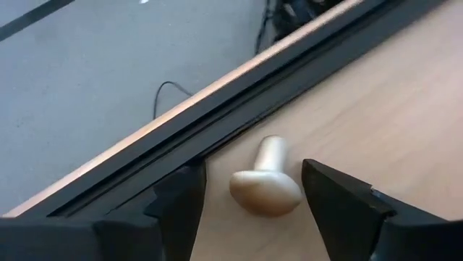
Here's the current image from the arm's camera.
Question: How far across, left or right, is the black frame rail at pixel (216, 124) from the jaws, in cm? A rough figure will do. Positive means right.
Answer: -2

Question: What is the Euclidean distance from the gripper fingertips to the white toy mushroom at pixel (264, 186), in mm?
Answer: 19

